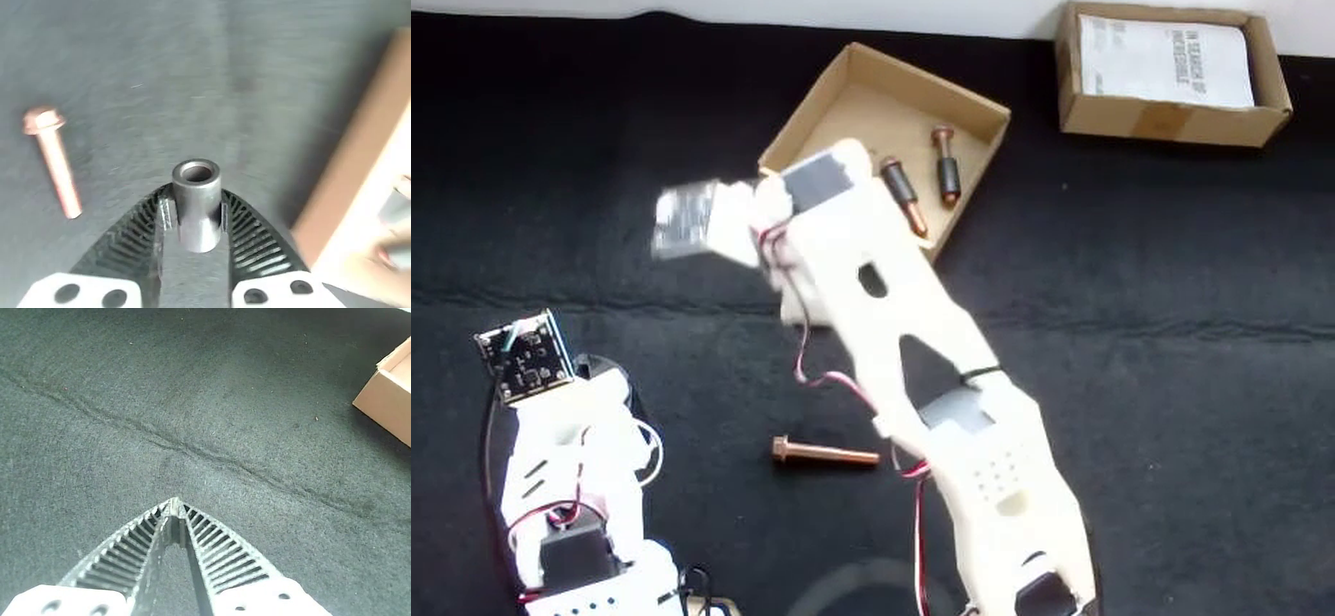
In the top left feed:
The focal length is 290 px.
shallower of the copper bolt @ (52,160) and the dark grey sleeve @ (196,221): The dark grey sleeve.
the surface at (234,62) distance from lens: 17 centimetres.
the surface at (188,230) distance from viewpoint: 12 centimetres.
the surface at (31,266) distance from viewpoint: 22 centimetres.
